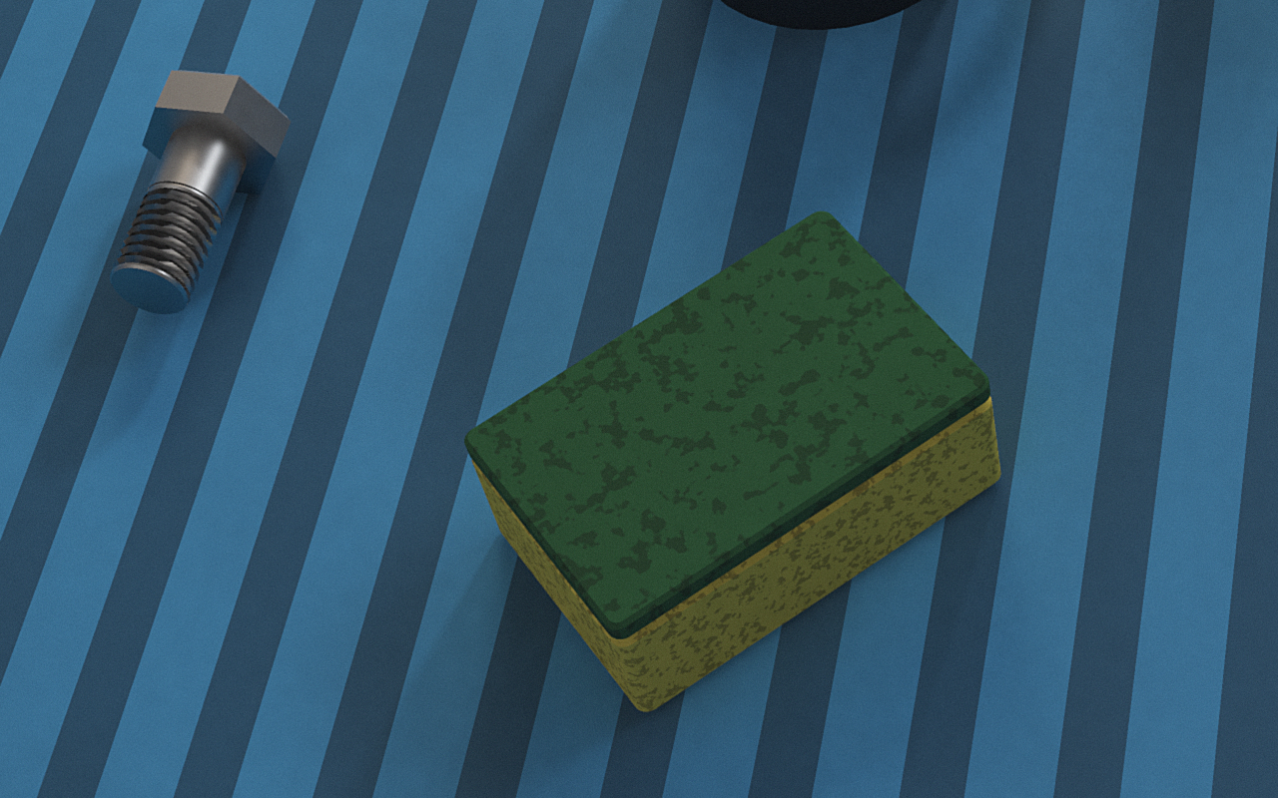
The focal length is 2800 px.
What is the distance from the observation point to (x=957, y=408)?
57.5 centimetres

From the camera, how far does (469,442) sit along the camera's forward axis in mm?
591

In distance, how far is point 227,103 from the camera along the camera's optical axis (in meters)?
0.669

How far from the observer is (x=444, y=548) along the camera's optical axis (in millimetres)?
622

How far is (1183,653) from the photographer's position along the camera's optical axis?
1.887ft

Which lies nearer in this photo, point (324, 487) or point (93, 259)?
point (324, 487)

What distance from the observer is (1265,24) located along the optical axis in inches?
26.25

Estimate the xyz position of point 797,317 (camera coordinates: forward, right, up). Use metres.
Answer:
(0.594, 0.034, 0.017)

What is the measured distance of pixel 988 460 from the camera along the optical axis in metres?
0.596

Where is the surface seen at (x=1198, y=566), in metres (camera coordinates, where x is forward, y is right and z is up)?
(0.586, 0.117, -0.035)

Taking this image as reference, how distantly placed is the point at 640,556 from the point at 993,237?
0.433ft

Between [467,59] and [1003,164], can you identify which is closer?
[1003,164]

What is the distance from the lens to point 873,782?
0.571 metres

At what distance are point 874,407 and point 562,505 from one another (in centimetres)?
6.7

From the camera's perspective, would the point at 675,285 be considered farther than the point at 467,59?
No

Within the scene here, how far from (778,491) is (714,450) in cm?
1.7

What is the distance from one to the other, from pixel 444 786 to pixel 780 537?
0.294 feet

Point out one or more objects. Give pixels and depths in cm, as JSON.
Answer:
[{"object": "bolt", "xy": [194, 182], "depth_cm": 66.6}]
